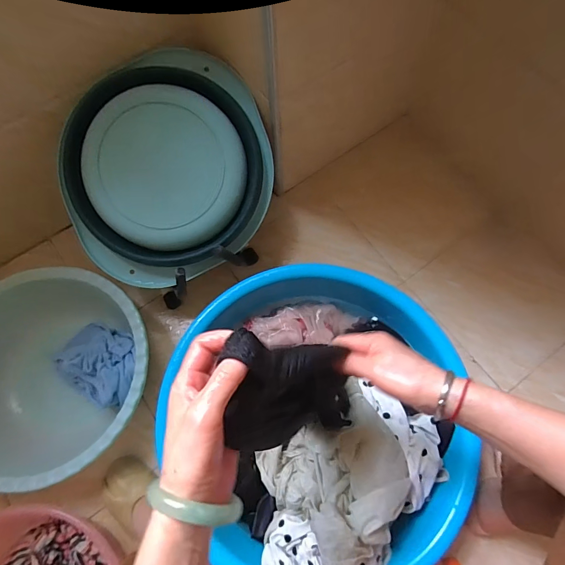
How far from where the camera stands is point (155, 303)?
805mm

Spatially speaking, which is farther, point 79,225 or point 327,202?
point 327,202

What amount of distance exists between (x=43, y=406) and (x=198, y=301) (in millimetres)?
372

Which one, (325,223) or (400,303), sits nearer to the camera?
(400,303)

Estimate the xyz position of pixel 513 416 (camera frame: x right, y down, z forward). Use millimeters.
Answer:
(187, 108, 294)

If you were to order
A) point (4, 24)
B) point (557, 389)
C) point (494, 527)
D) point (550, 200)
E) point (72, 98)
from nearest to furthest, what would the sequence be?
point (4, 24) → point (494, 527) → point (72, 98) → point (557, 389) → point (550, 200)

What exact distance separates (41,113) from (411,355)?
72.1 centimetres

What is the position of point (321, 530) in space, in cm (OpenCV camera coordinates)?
(4.9, 31.0, 45.5)

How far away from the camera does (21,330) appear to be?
0.716 m

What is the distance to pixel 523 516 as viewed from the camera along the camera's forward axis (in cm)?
49.8

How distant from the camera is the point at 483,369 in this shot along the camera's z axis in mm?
752

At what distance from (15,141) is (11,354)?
0.402 metres

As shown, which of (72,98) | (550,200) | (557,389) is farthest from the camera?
(550,200)

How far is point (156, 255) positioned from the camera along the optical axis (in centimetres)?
65.4

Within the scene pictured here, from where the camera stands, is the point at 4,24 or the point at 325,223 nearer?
the point at 4,24

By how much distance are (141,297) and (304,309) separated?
0.380 m

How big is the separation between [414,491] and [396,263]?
1.489ft

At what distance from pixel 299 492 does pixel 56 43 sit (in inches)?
31.15

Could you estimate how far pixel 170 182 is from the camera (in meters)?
0.636

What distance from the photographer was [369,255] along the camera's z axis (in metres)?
0.831

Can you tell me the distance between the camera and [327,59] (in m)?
0.639

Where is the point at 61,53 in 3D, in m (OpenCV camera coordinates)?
(-0.354, -0.367, 0.582)

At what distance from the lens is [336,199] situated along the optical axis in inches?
34.77
